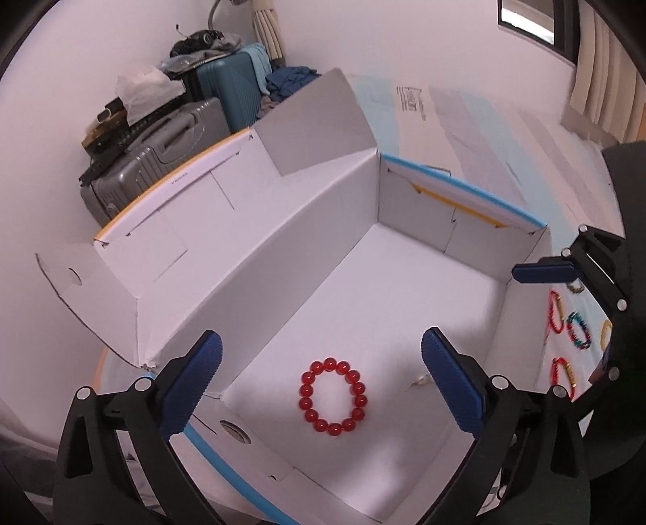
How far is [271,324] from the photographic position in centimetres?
25.5

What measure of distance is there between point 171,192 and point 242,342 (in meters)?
0.26

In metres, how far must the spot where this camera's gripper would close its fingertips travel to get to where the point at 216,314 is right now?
0.10

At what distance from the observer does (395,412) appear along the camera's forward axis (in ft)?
0.67

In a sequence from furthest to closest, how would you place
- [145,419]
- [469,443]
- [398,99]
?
[398,99], [469,443], [145,419]

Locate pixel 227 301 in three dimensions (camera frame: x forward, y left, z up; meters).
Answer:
(0.188, 0.075, -0.029)

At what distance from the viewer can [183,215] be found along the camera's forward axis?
340 millimetres

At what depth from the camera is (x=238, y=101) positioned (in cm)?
65.3

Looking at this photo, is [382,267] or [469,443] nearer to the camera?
[469,443]

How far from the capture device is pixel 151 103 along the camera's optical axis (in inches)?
16.36

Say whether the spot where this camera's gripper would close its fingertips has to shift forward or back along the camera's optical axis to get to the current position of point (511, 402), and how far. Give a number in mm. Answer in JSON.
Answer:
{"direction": "back", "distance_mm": 80}

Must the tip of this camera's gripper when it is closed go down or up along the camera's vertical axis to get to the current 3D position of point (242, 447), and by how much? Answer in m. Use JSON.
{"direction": "down", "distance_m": 0.109}

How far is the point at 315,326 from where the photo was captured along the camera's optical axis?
0.27 m

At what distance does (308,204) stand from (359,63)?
3.326ft

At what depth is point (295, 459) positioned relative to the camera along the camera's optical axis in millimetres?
184

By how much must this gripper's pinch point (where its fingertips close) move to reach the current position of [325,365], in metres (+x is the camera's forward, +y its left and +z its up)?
(0.104, -0.004, -0.066)

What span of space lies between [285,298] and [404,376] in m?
0.15

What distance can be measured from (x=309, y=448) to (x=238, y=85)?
91.4cm

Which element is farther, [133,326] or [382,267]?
[382,267]

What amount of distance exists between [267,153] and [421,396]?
44.6cm

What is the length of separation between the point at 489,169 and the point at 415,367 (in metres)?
0.52

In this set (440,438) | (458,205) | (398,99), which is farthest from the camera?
(398,99)

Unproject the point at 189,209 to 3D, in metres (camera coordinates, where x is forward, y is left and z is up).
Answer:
(0.346, 0.207, 0.088)

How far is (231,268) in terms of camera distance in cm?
18.2

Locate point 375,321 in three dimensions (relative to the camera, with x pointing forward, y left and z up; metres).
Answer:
(0.270, -0.061, -0.063)

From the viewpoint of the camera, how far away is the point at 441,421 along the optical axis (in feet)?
0.62
